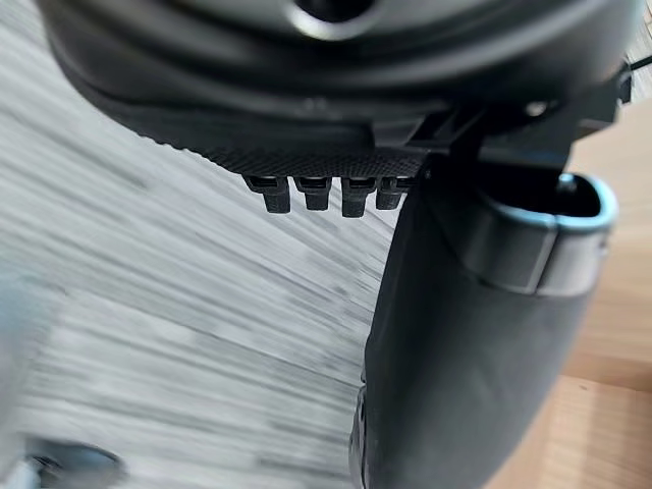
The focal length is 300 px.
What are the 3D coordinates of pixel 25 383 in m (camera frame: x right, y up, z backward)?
(-0.443, -0.177, -0.416)

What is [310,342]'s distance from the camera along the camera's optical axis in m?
0.656

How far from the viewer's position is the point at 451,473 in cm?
6.2

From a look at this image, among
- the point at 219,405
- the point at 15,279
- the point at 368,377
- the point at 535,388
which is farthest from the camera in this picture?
the point at 219,405

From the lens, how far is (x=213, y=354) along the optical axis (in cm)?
55.1

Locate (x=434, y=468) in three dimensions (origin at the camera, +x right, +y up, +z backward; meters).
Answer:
(0.019, -0.043, -0.062)

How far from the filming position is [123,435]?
47.7cm

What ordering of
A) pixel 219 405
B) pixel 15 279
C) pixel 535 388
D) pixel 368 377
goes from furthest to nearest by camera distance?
pixel 219 405 > pixel 15 279 > pixel 368 377 > pixel 535 388

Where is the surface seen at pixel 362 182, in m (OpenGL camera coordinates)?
(0.008, 0.028, -0.113)

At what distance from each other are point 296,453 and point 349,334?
27.0 centimetres

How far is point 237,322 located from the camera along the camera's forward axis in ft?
1.886

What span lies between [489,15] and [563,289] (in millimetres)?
38

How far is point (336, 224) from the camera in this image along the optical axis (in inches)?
27.28

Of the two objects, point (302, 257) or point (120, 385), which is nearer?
point (120, 385)

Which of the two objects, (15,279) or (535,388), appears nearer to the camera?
(535,388)

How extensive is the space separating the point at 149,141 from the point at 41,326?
32.2 cm

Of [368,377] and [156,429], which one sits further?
[156,429]

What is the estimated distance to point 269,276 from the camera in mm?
608

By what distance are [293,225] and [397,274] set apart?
0.591m

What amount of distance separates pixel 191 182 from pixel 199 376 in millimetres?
344

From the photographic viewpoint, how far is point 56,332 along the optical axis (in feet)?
1.428

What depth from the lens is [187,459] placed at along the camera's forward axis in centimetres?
52.7

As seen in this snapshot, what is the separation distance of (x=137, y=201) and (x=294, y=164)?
1.732ft
